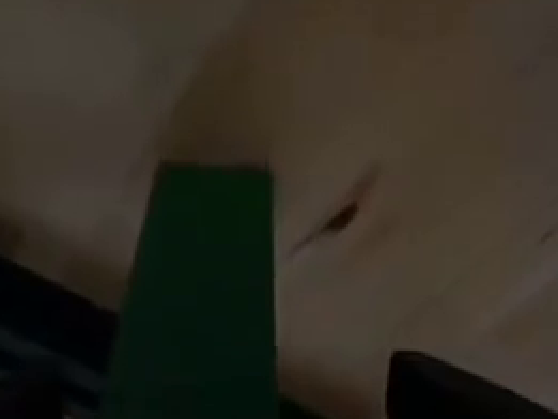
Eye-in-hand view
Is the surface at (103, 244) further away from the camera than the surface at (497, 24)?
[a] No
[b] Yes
[b]

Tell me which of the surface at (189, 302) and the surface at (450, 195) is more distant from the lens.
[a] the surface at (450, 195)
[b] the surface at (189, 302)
[a]

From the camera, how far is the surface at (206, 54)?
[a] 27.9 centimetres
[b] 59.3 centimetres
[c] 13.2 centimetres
[c]

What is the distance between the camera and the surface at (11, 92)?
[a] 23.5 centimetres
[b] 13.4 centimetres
[b]

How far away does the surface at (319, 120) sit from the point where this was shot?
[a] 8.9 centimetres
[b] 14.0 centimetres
[b]

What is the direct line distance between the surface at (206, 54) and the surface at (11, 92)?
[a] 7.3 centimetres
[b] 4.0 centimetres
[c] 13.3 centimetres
[b]

